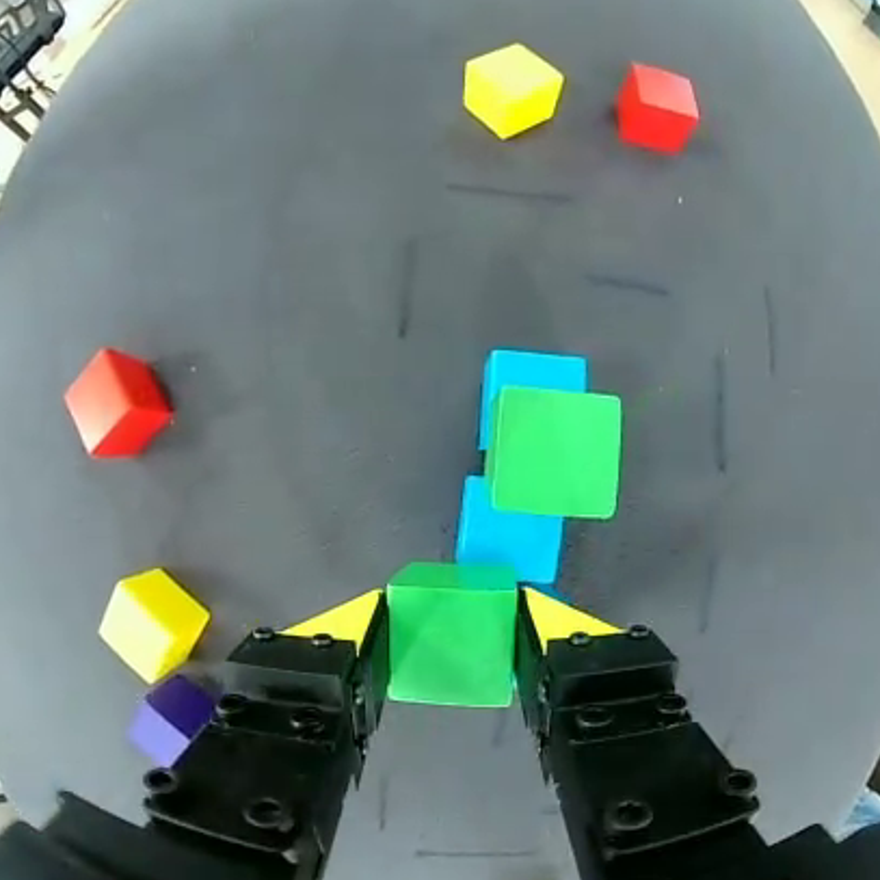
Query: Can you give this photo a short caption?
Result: Gripper stacking colored blocks
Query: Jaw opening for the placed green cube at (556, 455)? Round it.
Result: 3 centimetres
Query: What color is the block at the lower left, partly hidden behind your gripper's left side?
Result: Purple
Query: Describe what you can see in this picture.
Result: My black gripper with yellow-edged fingers holds a green block beside another green block resting on blue ones, with red, yellow and purple blocks scattered over a dark round surface.
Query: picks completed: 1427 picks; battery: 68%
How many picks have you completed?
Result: I have completed 1427 picks.
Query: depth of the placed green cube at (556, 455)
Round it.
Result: 10 centimetres
